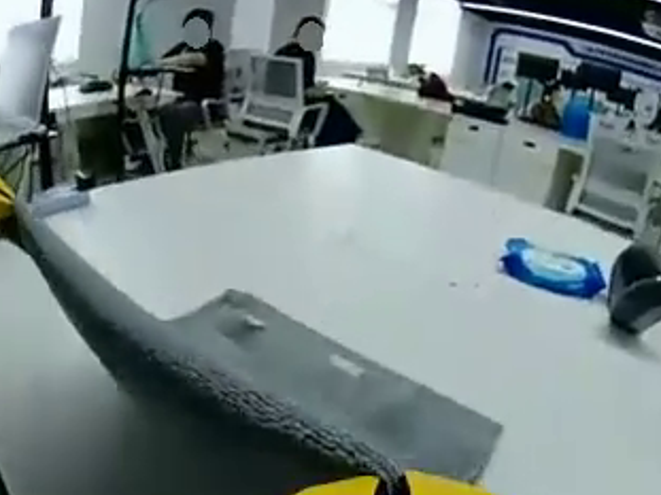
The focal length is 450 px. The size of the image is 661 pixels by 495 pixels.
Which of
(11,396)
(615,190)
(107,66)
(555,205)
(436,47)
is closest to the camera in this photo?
(11,396)

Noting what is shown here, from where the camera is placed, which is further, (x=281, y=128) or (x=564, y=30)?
(x=564, y=30)

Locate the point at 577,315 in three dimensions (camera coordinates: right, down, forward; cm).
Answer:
(35.6, 9.6, 57.6)

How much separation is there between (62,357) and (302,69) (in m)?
2.810

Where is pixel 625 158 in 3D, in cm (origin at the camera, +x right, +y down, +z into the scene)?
(178.2, -58.0, 228.1)

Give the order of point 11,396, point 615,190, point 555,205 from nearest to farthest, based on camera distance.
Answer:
point 11,396 → point 615,190 → point 555,205

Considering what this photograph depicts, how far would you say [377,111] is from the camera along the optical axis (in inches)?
142.18

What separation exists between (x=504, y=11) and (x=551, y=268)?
6847 mm

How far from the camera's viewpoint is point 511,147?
265.9 centimetres

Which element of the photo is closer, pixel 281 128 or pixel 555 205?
pixel 555 205

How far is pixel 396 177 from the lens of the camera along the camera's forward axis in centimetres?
111.7

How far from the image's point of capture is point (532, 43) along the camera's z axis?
19.410ft

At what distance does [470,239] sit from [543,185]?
6.929ft

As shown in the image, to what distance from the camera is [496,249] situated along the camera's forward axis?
2.512 feet

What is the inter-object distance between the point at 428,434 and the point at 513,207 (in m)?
0.797

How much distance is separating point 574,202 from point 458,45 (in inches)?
179.71

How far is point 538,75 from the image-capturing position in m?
5.311

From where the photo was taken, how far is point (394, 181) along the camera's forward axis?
3.557 ft

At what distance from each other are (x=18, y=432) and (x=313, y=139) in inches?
122.27

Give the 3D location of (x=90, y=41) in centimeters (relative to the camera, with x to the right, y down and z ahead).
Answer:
(-249.9, -211.8, 377.9)

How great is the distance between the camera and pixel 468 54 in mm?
6087

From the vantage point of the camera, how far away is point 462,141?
2.870 meters
